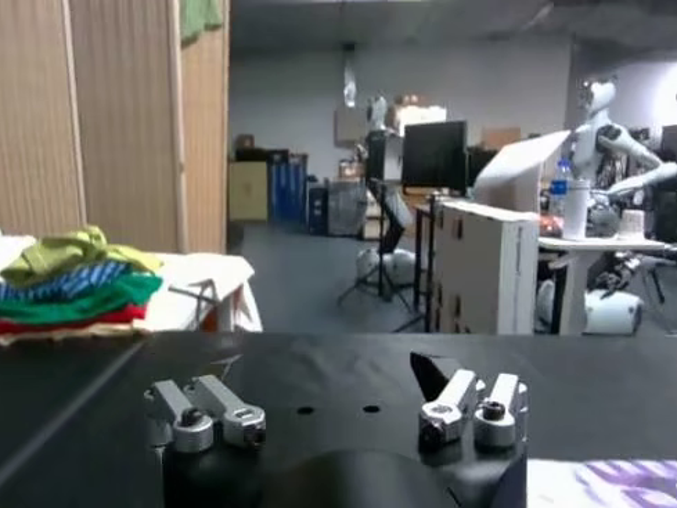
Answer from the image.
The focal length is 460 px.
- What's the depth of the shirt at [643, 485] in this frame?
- 327 millimeters
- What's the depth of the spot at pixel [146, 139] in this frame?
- 2021 millimeters
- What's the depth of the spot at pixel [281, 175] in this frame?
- 7517 millimeters
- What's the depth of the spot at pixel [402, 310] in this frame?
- 3267 millimeters
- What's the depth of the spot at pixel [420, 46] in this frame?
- 6827 millimeters
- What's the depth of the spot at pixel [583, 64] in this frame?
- 6637 millimeters
